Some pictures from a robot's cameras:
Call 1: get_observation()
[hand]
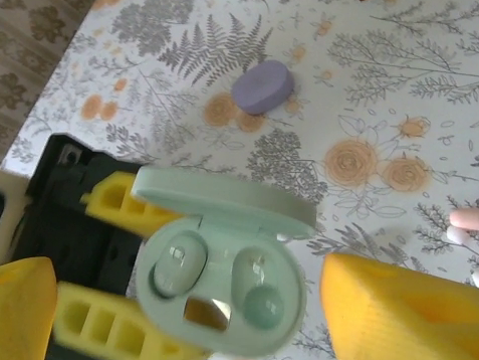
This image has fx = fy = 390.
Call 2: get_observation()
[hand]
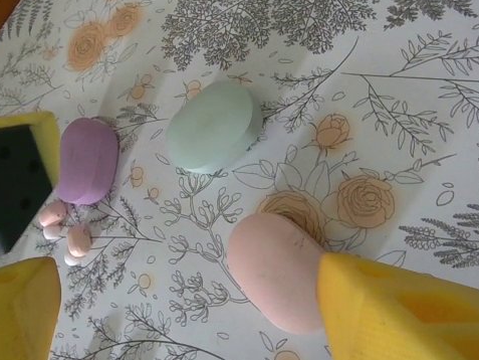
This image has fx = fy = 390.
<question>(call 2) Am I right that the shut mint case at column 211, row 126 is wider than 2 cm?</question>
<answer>Yes.</answer>
